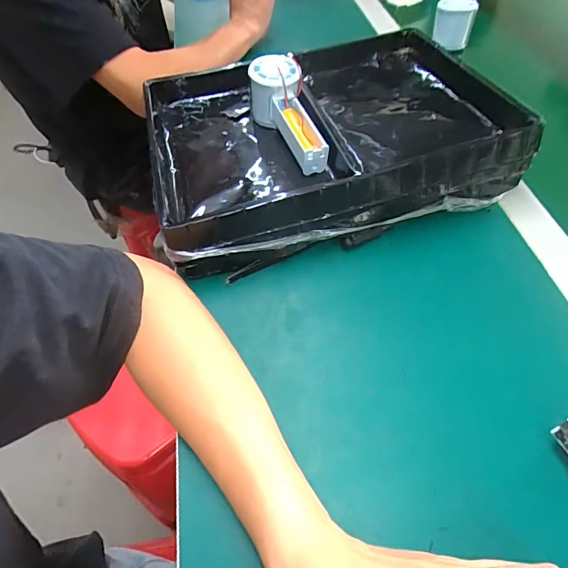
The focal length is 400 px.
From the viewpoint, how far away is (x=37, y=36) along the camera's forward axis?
55.1cm

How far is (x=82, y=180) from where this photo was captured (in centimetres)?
85.6

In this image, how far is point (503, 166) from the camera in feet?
1.301

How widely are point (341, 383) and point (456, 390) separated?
94 mm

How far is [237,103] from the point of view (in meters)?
0.514

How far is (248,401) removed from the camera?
277 mm

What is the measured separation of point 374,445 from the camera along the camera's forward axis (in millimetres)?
308

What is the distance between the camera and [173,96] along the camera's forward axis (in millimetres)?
531

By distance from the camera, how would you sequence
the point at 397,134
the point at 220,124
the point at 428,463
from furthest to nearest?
the point at 220,124 > the point at 397,134 > the point at 428,463

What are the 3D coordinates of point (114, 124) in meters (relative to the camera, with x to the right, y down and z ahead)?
(-0.278, -0.262, 0.661)

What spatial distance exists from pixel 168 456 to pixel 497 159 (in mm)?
571

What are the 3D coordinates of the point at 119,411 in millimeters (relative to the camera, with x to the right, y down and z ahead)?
(-262, 202, 639)

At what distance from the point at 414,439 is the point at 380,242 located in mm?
189

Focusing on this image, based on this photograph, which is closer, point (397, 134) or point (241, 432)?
point (241, 432)

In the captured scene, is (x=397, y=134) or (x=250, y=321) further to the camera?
(x=397, y=134)

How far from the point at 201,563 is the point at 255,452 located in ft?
0.280

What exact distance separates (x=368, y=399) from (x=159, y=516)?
706 millimetres

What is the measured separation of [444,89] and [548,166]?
109.1 centimetres

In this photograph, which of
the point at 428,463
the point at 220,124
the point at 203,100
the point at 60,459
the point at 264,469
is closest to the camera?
the point at 264,469

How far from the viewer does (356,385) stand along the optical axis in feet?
1.105

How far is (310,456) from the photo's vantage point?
0.297m

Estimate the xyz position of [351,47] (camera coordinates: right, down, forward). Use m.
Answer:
(0.090, -0.315, 0.536)

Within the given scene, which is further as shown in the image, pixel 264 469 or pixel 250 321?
pixel 250 321
